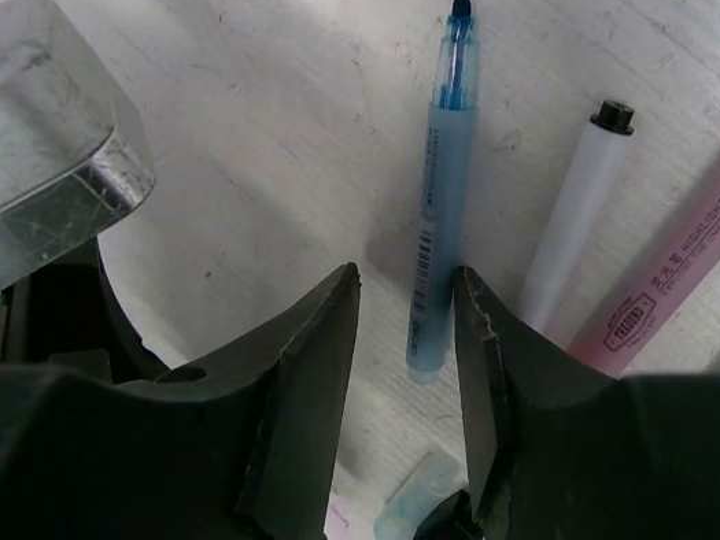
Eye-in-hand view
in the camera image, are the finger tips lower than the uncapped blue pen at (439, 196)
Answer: yes
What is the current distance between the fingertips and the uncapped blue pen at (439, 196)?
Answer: 2.7 centimetres
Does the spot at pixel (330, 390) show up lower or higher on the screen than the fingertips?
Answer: lower
